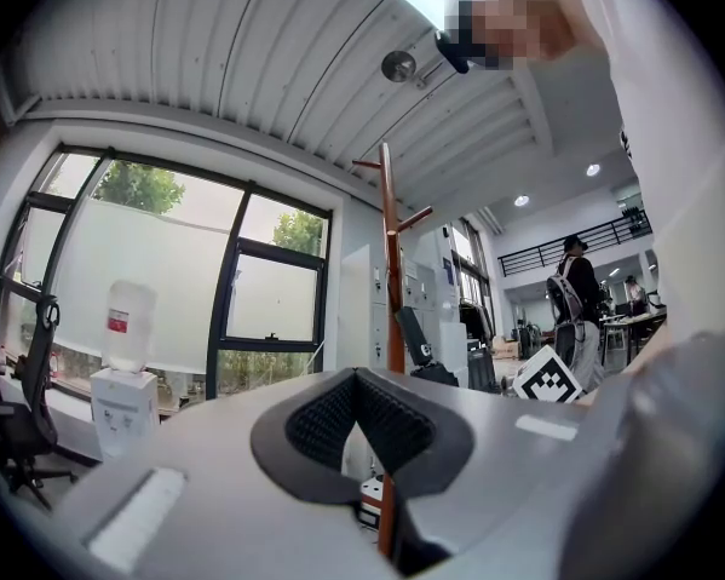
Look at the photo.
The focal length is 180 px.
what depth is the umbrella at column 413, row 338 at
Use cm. That's 28.4 centimetres.
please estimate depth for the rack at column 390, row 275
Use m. About 0.357 metres.
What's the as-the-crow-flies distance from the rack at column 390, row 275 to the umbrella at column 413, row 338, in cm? Around 13.2 centimetres.
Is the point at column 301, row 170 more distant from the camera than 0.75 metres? yep
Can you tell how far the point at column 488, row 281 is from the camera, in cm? I'd say 573.8 centimetres.
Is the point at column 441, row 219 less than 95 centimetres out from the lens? nope
